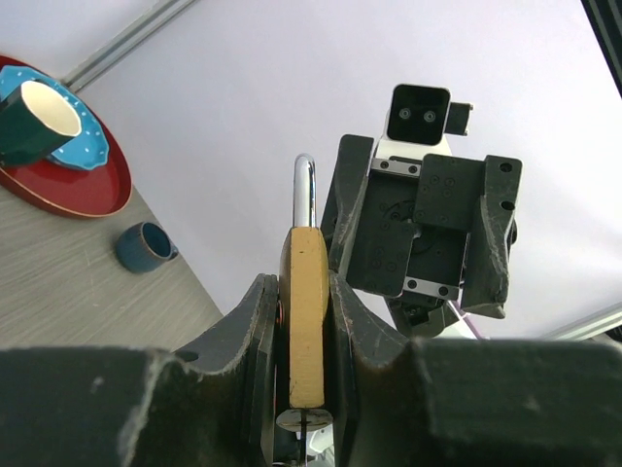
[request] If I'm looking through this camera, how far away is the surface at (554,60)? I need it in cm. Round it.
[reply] Close to 71 cm.
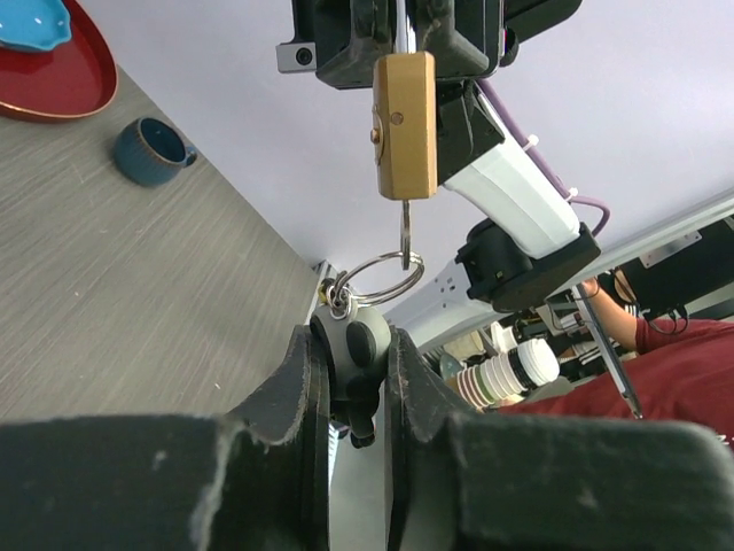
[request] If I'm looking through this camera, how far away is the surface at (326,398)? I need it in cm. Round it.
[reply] Close to 9 cm.
